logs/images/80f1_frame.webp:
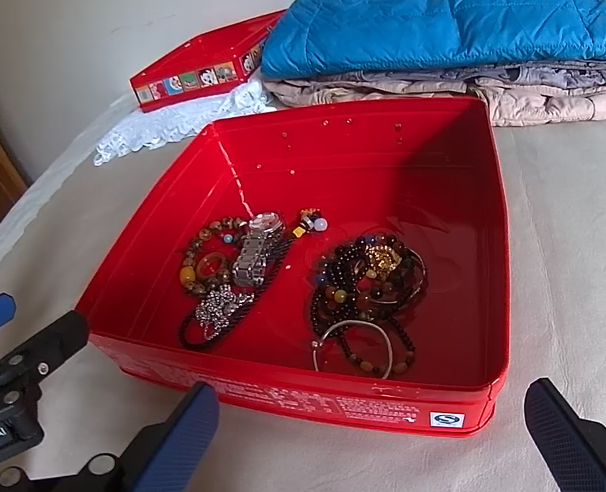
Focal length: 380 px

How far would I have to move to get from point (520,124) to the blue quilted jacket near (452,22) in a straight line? My estimate is 14 cm.
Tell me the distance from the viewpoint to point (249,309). Looks like 26 cm.
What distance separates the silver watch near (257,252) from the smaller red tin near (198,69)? The distance is about 39 cm.
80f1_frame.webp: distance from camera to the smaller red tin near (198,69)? The depth is 52 cm.
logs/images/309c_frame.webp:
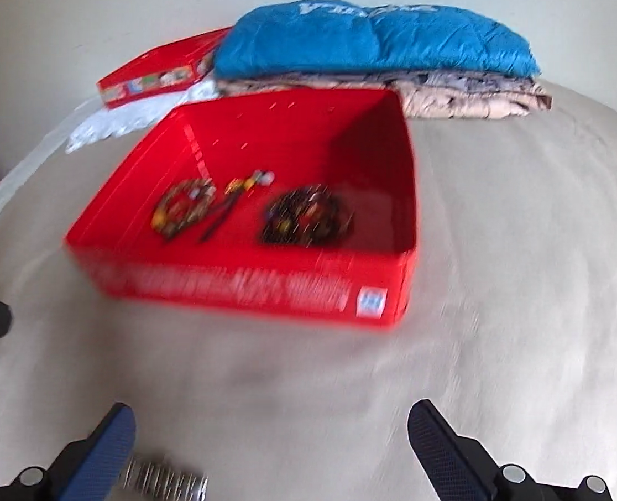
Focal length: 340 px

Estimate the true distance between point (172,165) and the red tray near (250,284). ~23 cm
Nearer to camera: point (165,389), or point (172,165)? The nearer one is point (165,389).
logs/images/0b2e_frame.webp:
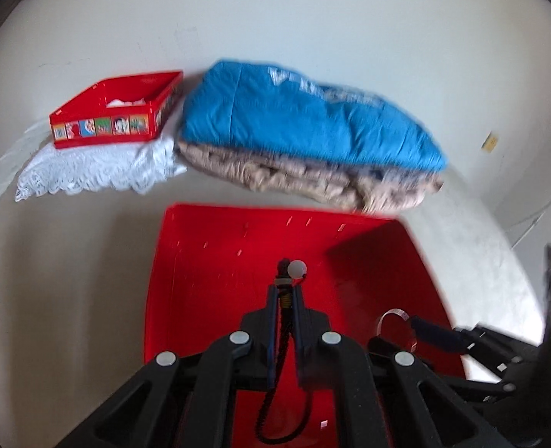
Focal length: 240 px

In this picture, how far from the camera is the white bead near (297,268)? Estimated at 12 cm.
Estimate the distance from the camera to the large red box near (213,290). It's about 22 cm away.
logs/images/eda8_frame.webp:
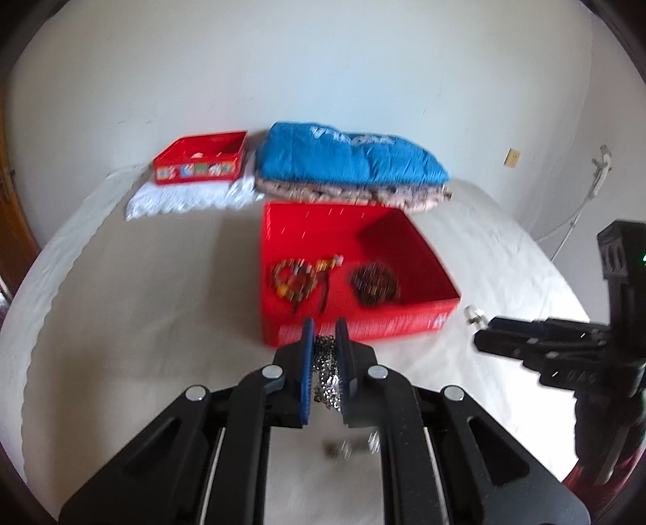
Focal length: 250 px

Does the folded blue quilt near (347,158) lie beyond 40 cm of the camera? yes
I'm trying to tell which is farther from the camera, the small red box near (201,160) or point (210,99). Looks like point (210,99).
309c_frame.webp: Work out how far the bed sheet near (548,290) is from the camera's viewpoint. Its depth is about 22 cm.
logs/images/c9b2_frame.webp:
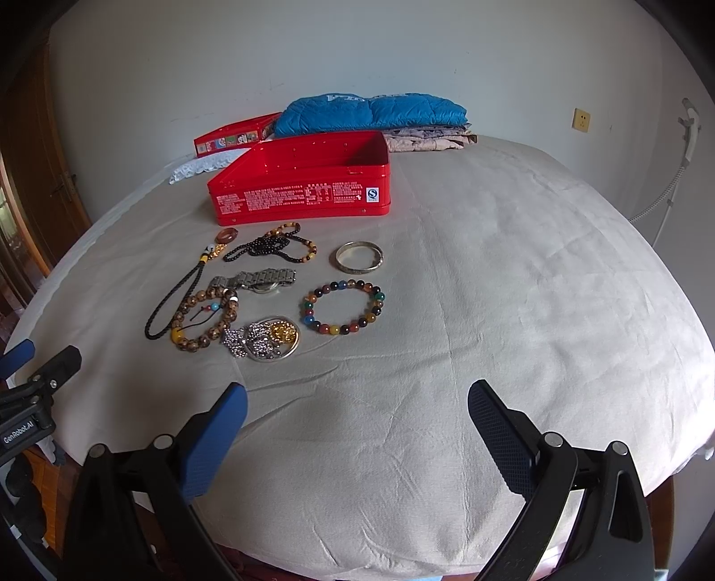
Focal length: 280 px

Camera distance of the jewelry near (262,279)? Depth: 25 cm.
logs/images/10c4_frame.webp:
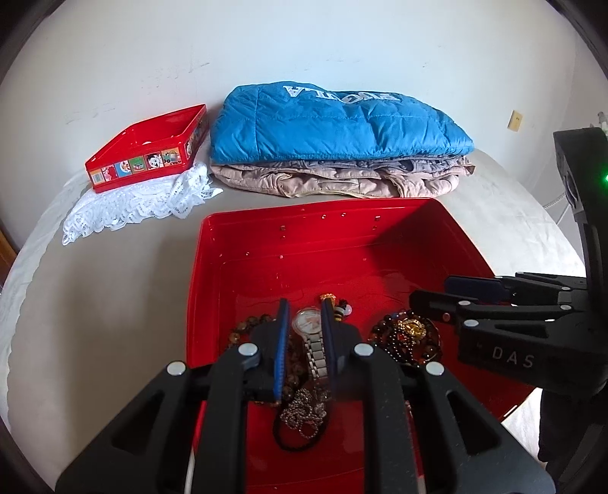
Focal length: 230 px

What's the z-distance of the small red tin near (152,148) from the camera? 30 cm.
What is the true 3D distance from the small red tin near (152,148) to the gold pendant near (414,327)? Around 44 cm.
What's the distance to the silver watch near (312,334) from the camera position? 17 cm from the camera.
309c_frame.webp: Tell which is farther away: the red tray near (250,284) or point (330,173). Point (330,173) is farther.
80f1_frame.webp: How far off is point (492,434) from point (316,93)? Best guess: 40 cm.
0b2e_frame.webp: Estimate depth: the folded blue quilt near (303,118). Close to 31 cm.
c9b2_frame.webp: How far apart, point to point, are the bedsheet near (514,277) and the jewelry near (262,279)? roughly 25 cm
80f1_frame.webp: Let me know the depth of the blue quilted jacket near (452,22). 34 cm, roughly.
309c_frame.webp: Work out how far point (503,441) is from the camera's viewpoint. Roughly 15 cm from the viewpoint.
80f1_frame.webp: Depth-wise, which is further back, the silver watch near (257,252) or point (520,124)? Farther: point (520,124)
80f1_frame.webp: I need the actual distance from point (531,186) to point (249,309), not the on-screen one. Roughly 24 cm in a straight line.
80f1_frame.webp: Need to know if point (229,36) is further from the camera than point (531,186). yes
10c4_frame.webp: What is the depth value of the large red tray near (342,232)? About 25 cm from the camera.
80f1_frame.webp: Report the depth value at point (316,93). That's 44 cm.
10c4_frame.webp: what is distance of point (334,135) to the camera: Around 31 cm.
